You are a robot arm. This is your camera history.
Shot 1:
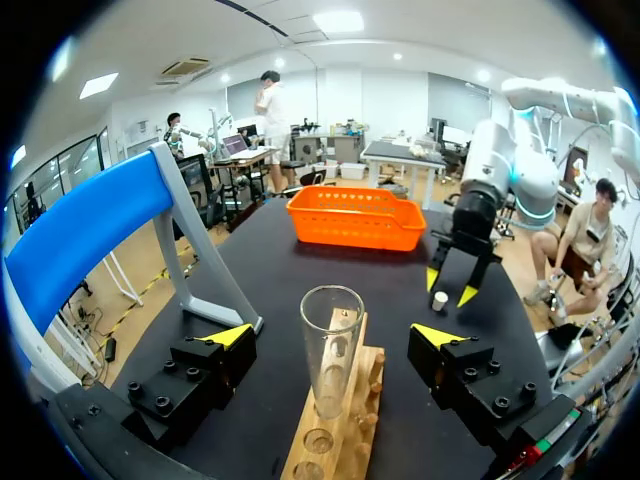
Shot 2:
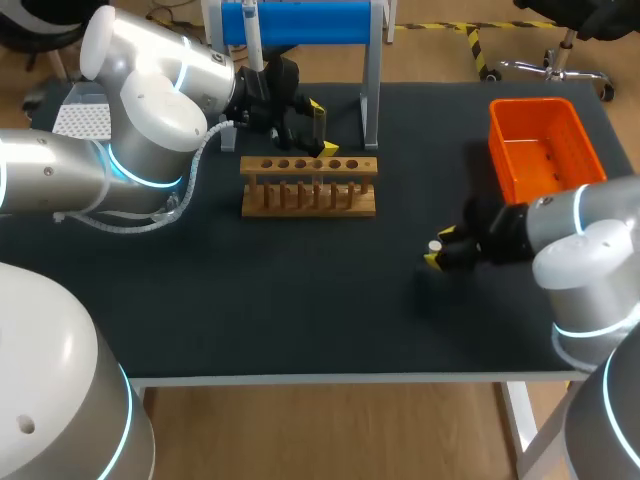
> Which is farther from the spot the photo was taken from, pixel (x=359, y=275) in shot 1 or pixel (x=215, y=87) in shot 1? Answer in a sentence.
Between pixel (x=359, y=275) in shot 1 and pixel (x=215, y=87) in shot 1, the greater distance from the camera belongs to pixel (x=215, y=87) in shot 1.
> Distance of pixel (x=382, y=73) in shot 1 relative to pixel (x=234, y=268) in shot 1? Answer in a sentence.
The Euclidean distance from pixel (x=234, y=268) in shot 1 to pixel (x=382, y=73) in shot 1 measures 5.32 m.
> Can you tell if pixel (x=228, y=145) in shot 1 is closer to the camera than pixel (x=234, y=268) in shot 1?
nope
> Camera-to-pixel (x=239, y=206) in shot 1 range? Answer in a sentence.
Pixel (x=239, y=206) in shot 1 has a depth from the camera of 2.34 m.
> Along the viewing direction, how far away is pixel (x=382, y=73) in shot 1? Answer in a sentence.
The camera is separated from pixel (x=382, y=73) in shot 1 by 3.51 m.
